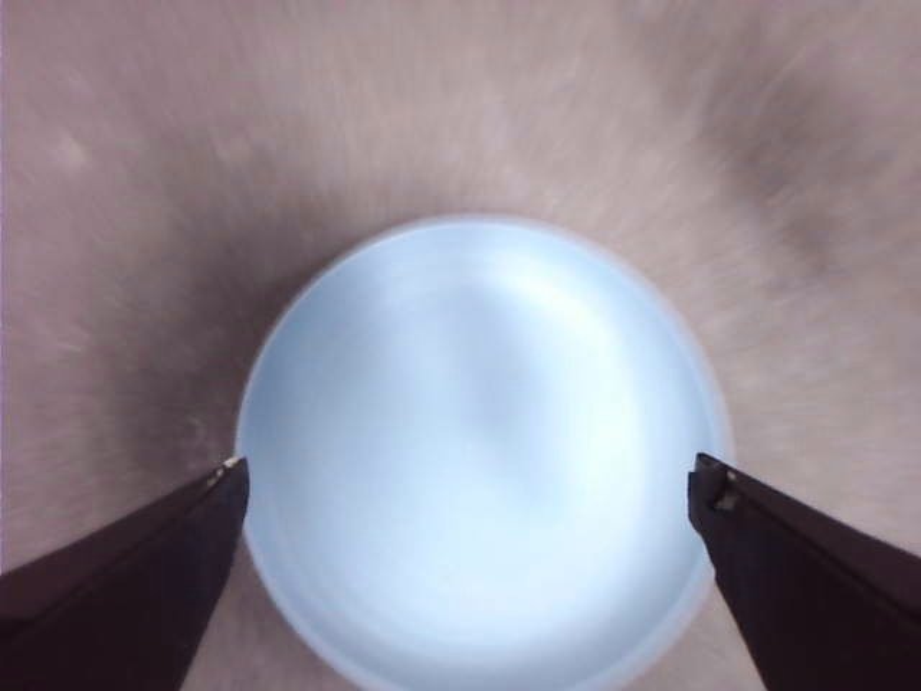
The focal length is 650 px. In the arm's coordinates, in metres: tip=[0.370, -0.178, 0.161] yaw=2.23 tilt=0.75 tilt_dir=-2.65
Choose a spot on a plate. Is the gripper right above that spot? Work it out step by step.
Plate: pixel (481, 409)
Where the gripper would land: (418, 546)
Offset right in the image ≈ 0.027 m
Offset up in the image ≈ 0.059 m
Image right, in the arm's axes = (cos(yaw), sin(yaw)) = (cos(2.23), sin(2.23)) = (-0.612, 0.790)
Image up, in the arm's axes = (-sin(yaw), cos(yaw)) = (-0.790, -0.612)
Move = offset right · image right + offset up · image up = 0.027 · (-0.612, 0.790) + 0.059 · (-0.790, -0.612) = (-0.063, -0.015) m
New position = tip + move = (0.370, -0.178) + (-0.063, -0.015) = (0.307, -0.193) m
Length of the move = √((-0.063)² + (-0.015)²) = 0.065 m
Lined up (within 0.02 m)? 0.065 ≥ 0.02, so no
